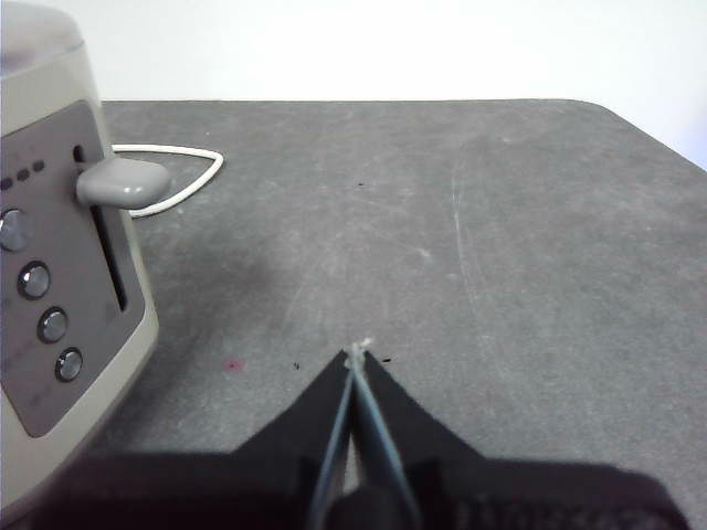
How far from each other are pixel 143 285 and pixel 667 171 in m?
0.522

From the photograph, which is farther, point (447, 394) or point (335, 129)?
point (335, 129)

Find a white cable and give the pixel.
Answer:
[202,181]

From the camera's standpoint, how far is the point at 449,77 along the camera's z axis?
2.330 feet

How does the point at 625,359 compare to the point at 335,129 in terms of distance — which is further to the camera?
the point at 335,129

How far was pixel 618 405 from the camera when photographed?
269 mm

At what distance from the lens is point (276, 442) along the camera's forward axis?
0.082 m

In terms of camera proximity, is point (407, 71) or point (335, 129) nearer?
point (335, 129)

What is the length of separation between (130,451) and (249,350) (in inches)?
3.19

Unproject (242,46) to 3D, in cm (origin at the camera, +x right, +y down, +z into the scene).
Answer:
(-15.9, -28.8, 66.5)

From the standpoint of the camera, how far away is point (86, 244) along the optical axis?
0.202m

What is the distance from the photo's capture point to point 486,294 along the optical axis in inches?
13.65

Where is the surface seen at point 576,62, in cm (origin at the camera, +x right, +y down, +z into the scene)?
(30.3, -28.5, 71.0)

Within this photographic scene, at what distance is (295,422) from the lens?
8.9cm

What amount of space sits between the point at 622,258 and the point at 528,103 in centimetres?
40.9

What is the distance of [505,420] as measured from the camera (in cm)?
25.9

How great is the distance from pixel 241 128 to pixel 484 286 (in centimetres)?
38.9

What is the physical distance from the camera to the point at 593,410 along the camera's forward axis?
0.266 meters
